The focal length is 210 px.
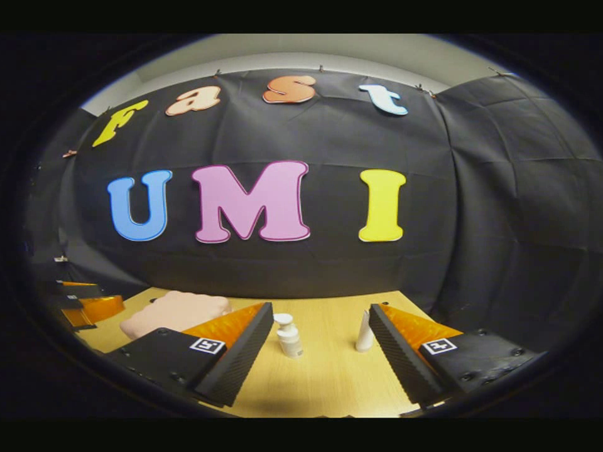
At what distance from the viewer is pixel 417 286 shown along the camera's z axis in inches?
27.01

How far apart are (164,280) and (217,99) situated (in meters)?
0.81

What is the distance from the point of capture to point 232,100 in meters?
0.56

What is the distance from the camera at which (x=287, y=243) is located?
613 mm

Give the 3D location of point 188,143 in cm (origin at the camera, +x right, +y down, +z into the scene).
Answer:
(-40.0, -32.4, 56.2)

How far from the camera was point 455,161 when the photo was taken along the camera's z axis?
2.042 ft

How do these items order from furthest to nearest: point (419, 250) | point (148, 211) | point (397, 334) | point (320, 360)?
point (419, 250)
point (148, 211)
point (320, 360)
point (397, 334)

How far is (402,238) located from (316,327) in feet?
1.46

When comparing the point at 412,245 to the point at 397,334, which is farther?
the point at 412,245

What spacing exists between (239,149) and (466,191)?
2.839ft

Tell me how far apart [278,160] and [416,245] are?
584mm

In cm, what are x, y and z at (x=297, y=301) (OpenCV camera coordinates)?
(-1.9, 31.7, 69.5)

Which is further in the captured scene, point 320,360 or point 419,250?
point 419,250

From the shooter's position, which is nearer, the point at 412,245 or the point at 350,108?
the point at 350,108

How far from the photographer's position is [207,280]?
0.64 metres

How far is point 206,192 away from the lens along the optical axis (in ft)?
1.88

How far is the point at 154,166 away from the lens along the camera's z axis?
0.54 m

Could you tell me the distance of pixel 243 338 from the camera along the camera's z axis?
0.09m

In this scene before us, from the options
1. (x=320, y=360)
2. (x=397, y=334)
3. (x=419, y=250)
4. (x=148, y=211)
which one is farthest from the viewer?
(x=419, y=250)

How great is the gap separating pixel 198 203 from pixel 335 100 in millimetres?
608

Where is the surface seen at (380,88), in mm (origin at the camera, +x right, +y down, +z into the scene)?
(298, -638, 580)

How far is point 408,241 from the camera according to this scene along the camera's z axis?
641 millimetres

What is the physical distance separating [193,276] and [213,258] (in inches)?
5.21
